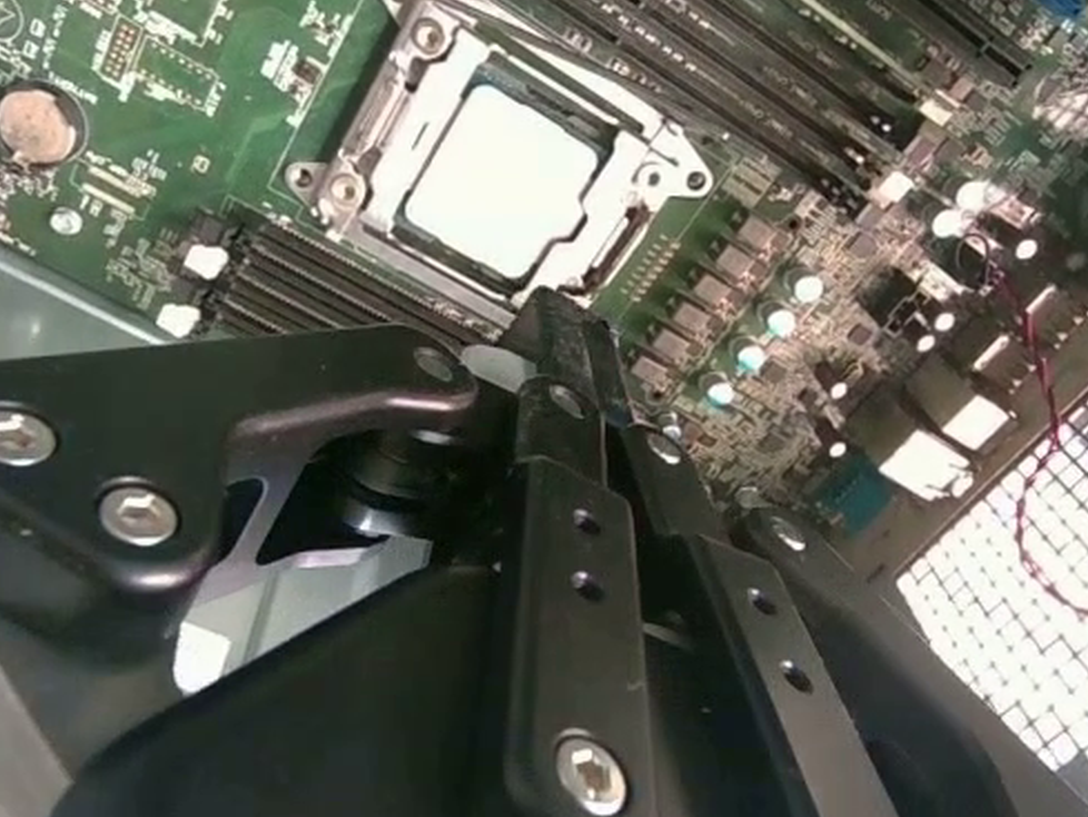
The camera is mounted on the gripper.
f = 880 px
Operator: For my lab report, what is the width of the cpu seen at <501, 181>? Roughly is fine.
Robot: around 4cm
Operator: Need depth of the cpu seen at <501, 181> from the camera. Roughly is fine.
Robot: around 24cm
